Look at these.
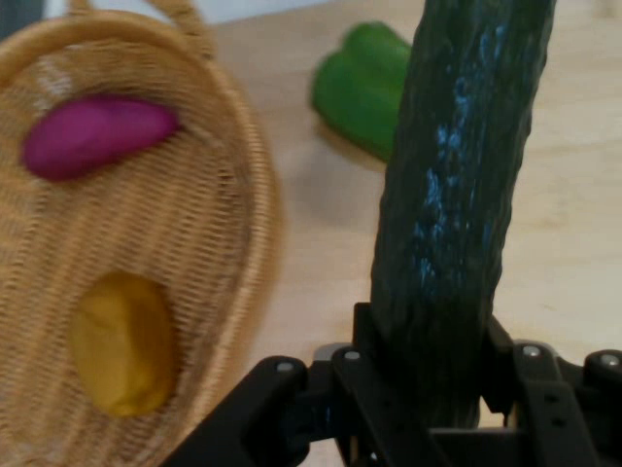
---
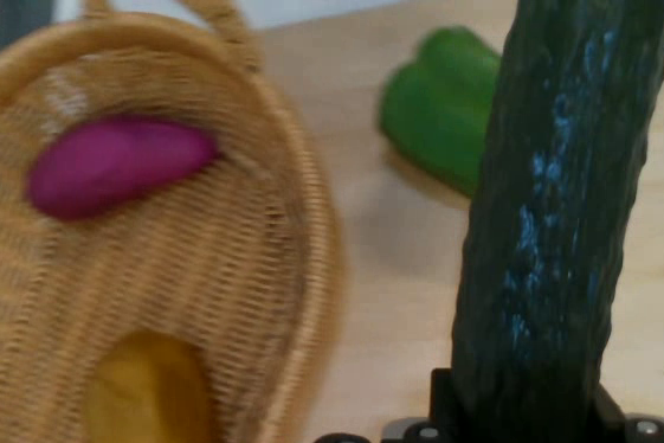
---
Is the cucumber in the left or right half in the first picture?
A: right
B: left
A

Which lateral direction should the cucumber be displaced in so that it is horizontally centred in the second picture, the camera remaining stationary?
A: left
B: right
A

